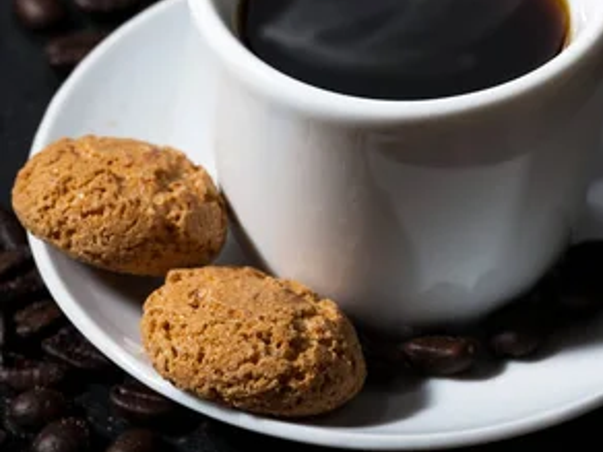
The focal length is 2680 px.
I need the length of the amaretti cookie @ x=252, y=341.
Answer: around 1.4 inches
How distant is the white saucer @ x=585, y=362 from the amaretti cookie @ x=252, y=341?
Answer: around 2.3 inches
